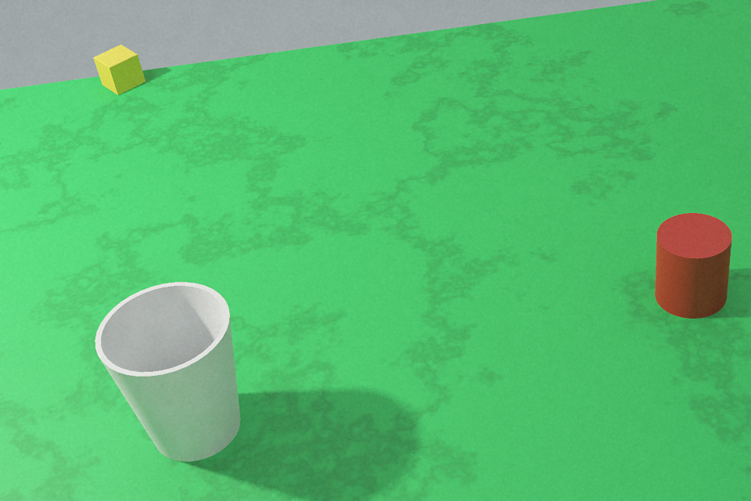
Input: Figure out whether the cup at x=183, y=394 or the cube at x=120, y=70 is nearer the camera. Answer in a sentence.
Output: It's the cup.
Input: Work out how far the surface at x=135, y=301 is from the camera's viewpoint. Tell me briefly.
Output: About 0.622 metres.
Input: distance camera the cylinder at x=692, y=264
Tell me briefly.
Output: About 0.638 metres from the camera.
